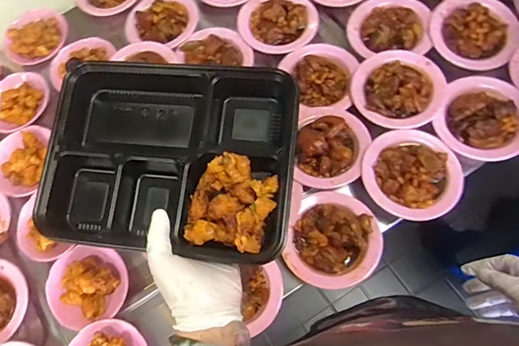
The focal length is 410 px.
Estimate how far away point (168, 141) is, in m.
0.424
